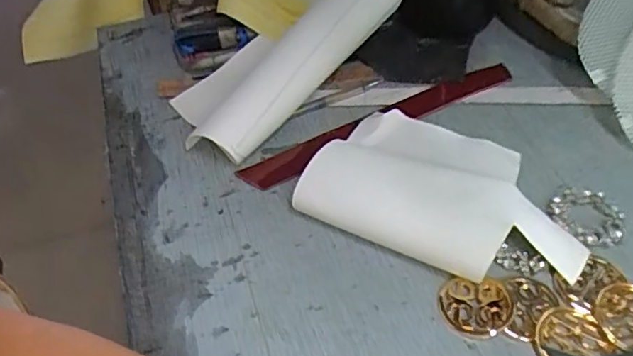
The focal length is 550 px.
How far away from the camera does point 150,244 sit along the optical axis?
39.7 centimetres

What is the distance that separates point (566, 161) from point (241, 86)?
0.266m

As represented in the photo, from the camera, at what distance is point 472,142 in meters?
0.455

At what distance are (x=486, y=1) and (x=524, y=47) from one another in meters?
0.056

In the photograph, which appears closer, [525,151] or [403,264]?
[403,264]

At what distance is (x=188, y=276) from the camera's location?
379mm

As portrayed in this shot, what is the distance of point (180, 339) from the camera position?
34.7 centimetres

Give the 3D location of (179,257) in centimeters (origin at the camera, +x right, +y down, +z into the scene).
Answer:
(-10.1, 5.9, 39.1)

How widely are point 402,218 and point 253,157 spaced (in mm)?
136

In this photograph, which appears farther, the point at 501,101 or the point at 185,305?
the point at 501,101

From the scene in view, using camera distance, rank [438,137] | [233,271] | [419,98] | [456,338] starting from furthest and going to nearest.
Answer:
1. [419,98]
2. [438,137]
3. [233,271]
4. [456,338]

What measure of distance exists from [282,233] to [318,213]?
0.099 feet

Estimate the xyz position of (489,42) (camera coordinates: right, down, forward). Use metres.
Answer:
(0.163, -0.126, 0.540)

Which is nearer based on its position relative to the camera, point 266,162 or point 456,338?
point 456,338

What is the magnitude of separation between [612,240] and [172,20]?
455 millimetres

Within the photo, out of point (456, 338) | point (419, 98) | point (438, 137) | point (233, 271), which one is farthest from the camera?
point (419, 98)

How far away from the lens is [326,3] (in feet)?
1.564

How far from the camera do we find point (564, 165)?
1.437 ft

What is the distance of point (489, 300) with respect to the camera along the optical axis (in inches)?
14.05

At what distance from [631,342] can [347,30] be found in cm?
31.9

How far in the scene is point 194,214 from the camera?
0.415m

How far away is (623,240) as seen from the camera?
1.272 ft

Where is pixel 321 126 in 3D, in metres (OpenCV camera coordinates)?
(0.004, -0.043, 0.479)
